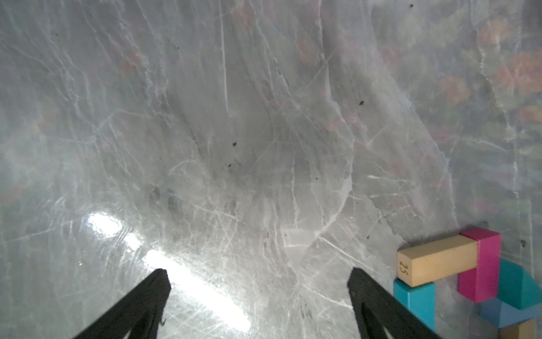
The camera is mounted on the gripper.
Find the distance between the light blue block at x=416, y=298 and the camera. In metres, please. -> 0.164
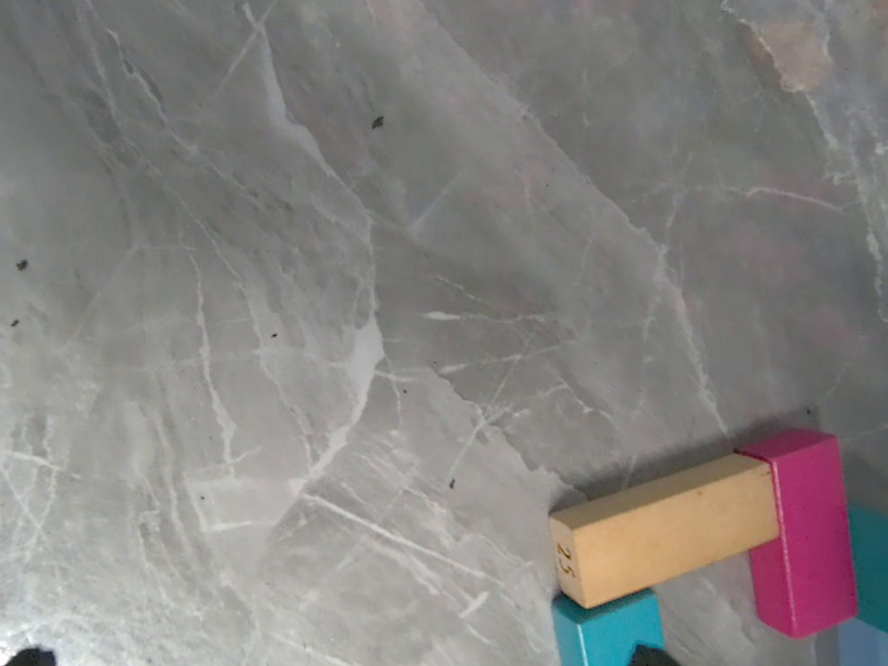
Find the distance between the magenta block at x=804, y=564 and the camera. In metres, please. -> 0.202
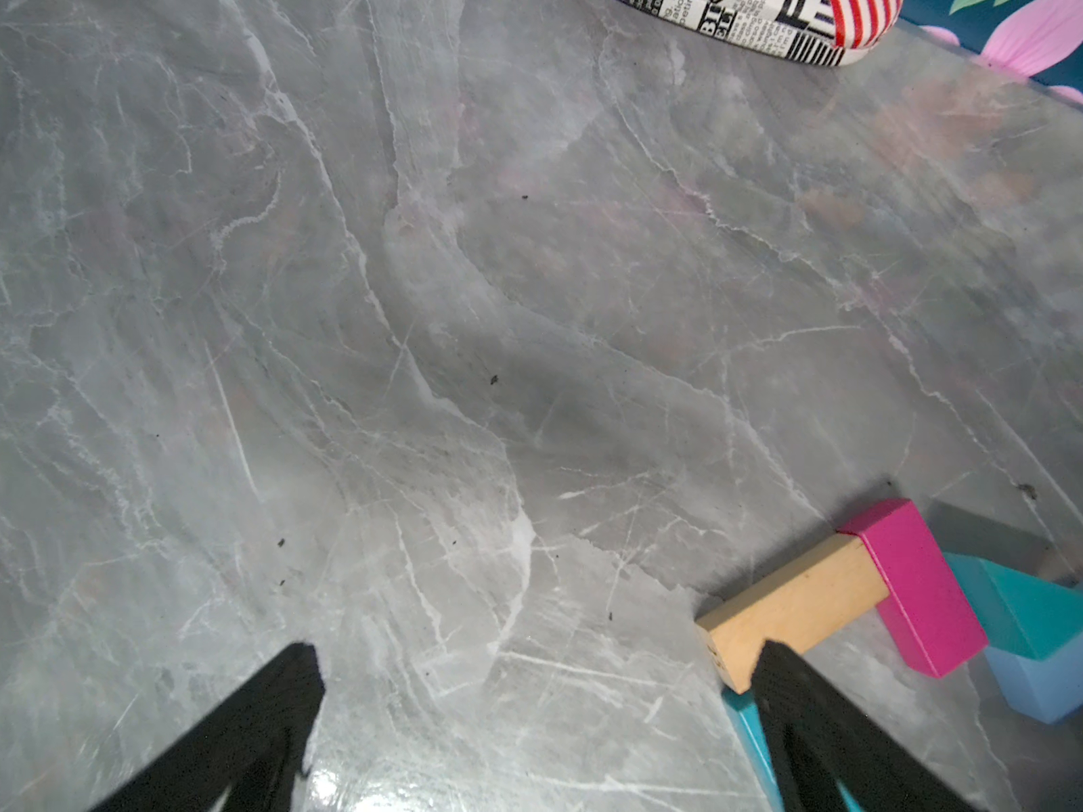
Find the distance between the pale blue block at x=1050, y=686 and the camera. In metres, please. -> 0.183
